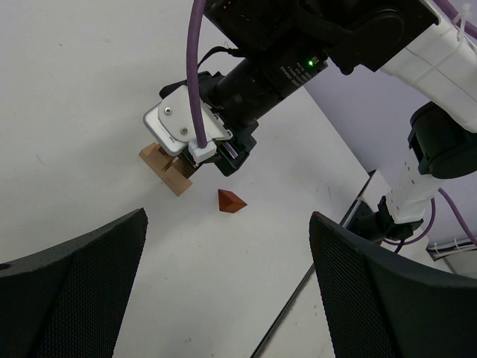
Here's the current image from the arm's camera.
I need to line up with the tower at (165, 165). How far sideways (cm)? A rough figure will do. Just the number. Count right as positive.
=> -10
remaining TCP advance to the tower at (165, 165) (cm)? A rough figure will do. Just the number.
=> 21
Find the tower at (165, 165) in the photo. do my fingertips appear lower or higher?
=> lower
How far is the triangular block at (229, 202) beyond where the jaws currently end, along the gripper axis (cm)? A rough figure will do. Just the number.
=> 20
